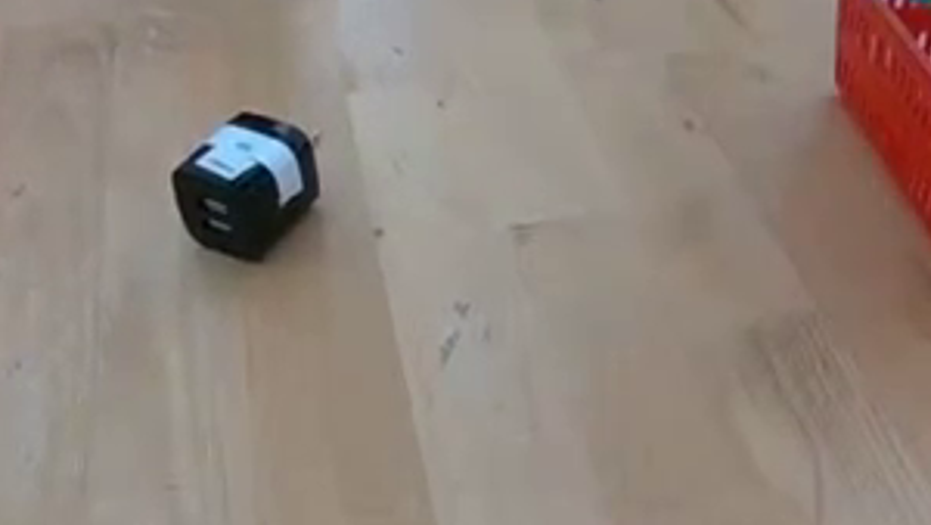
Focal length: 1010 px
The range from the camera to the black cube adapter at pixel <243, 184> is thirty-two centimetres.
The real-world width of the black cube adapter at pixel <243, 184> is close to five centimetres.
